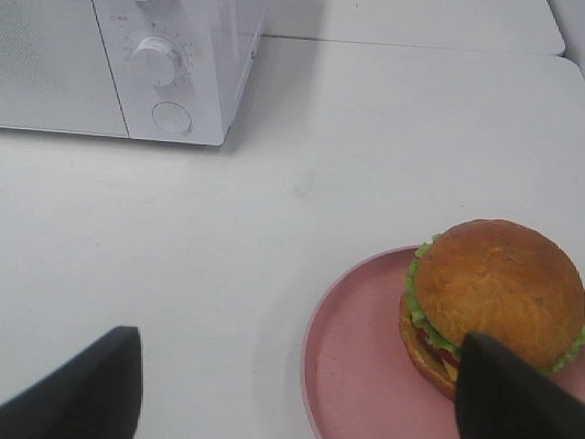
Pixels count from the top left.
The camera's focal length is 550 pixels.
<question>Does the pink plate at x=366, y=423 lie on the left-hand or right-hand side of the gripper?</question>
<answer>right</answer>
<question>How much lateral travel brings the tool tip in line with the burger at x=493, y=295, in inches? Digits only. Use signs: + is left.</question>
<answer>-4.4</answer>
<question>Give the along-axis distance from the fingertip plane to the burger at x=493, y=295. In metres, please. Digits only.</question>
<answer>0.178</answer>
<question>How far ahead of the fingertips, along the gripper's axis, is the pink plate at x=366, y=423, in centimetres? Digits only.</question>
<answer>18.7</answer>
